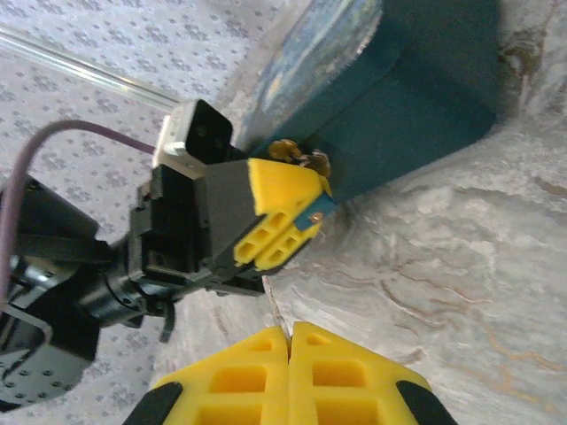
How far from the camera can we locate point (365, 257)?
24.4cm

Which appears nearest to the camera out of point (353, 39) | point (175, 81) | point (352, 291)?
point (353, 39)

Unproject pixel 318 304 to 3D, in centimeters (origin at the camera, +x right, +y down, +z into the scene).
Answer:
(2.7, 7.3, 27.8)

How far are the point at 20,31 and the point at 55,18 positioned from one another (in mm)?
113

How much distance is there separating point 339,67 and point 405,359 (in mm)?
158

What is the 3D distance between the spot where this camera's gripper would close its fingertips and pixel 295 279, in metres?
0.225

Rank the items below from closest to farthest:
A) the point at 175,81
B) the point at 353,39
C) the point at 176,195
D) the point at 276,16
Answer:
1. the point at 353,39
2. the point at 176,195
3. the point at 276,16
4. the point at 175,81

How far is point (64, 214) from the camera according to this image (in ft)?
0.702

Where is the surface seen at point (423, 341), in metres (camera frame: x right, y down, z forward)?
(0.075, 0.070, 0.188)

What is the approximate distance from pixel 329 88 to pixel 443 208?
100mm

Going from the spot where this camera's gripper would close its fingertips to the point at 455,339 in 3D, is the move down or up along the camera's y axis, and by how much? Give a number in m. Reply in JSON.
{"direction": "down", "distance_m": 0.028}

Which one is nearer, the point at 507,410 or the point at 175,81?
the point at 507,410

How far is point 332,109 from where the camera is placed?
6.41 inches

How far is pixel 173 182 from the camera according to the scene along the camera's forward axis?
205mm

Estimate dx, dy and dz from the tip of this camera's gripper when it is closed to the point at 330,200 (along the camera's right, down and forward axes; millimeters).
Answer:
(24, -42, 96)

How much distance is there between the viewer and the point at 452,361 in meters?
0.171

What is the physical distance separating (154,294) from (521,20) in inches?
10.40

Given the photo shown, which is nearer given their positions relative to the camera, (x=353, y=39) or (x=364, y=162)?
(x=353, y=39)

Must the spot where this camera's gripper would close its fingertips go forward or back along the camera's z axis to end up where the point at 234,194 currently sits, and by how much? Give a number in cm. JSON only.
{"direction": "forward", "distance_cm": 9.3}

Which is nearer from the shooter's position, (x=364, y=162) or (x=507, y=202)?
(x=507, y=202)

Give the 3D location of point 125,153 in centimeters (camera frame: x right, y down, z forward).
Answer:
(-38.6, -14.4, 83.4)

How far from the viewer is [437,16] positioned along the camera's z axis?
5.74 inches

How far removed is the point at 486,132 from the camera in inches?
6.84

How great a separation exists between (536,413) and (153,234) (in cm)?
19.0

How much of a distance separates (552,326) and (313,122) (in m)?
0.136

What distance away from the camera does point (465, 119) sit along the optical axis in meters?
0.165

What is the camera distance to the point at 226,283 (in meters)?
0.210
